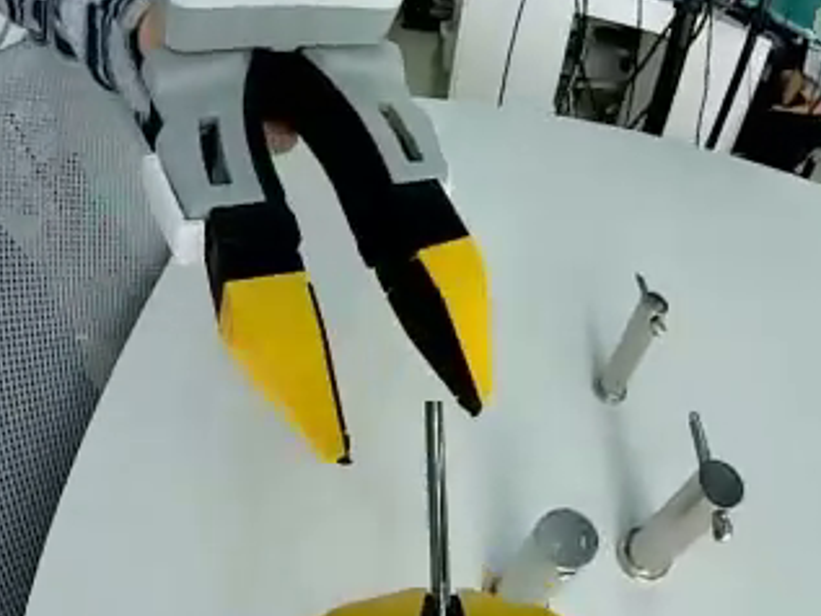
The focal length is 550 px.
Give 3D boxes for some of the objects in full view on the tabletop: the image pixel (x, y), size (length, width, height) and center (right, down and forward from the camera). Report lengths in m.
silver metal cylinder: [703, 508], [0.053, 0.033, 0.065], [0.112, 0.081, 0.175] m

